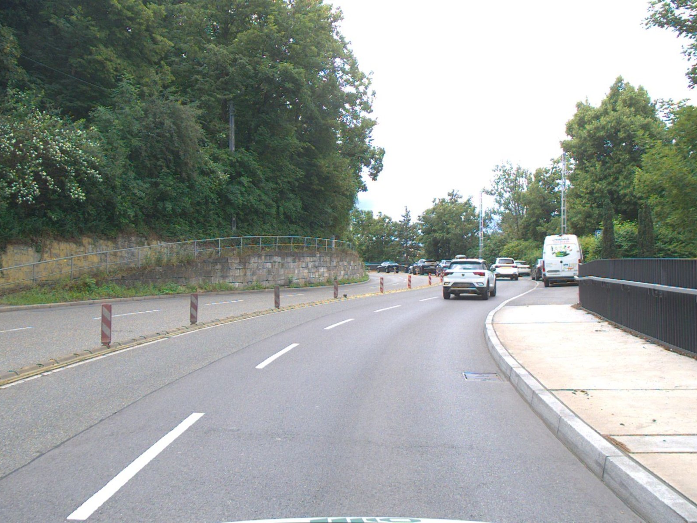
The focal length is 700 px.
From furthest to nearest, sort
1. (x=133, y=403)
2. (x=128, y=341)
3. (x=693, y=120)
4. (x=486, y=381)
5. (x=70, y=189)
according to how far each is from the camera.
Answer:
(x=70, y=189)
(x=693, y=120)
(x=128, y=341)
(x=486, y=381)
(x=133, y=403)

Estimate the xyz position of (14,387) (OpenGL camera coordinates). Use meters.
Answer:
(-3.90, -1.40, -8.10)

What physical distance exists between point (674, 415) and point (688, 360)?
12.1 ft

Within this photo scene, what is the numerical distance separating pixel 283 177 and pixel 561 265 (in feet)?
53.1

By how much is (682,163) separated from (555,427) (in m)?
11.0

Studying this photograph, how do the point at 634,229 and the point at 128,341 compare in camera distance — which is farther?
the point at 634,229

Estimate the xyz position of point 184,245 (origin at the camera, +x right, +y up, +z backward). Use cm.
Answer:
(-700, 65, -2970)

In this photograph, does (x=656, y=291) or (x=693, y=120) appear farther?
(x=693, y=120)

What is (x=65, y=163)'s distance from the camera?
2361 cm

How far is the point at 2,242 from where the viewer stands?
2234 centimetres

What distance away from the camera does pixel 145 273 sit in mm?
27085

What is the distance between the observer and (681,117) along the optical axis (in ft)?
56.7

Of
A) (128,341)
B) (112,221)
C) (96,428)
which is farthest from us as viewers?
(112,221)

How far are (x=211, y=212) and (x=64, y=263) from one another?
1011 cm

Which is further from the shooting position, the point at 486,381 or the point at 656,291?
the point at 656,291

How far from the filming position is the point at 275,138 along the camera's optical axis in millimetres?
38214

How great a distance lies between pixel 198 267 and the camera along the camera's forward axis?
3071 centimetres

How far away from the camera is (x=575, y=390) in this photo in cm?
772

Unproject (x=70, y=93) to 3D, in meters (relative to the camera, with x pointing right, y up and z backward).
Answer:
(-12.23, 7.04, -30.55)

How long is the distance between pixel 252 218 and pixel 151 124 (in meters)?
10.1

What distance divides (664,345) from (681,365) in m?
2.03

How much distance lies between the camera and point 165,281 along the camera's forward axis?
28.3 metres

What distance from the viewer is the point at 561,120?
5532 cm
